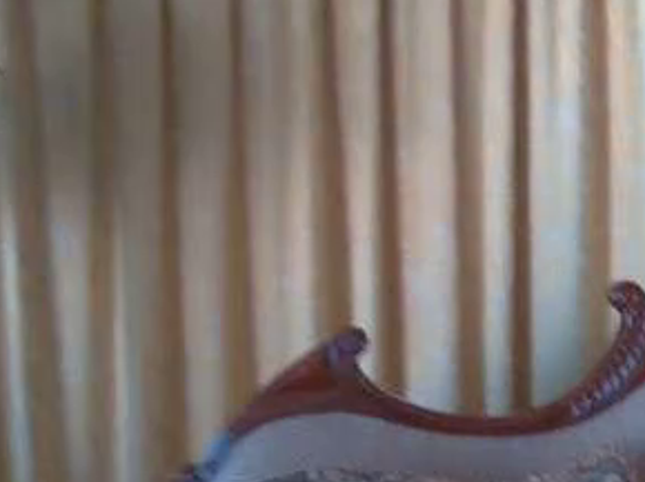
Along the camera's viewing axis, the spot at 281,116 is 2.26 m out.
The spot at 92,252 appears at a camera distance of 2.31 m.
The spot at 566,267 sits 2.20 m from the camera.
